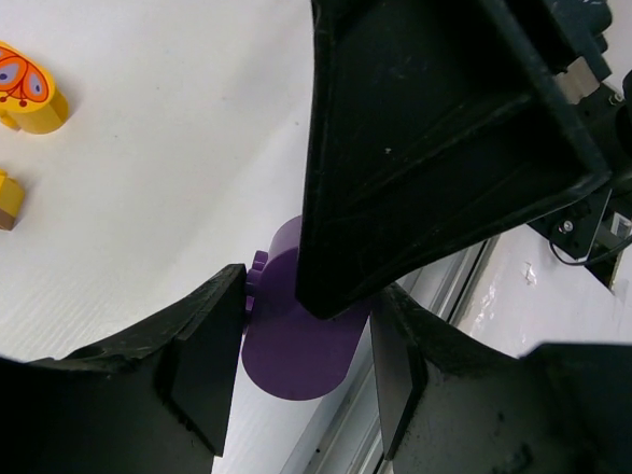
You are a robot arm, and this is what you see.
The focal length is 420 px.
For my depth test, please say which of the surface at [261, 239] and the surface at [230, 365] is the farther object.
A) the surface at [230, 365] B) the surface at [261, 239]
B
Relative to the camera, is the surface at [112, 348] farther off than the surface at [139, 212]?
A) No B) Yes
A
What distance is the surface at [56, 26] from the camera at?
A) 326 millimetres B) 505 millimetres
A
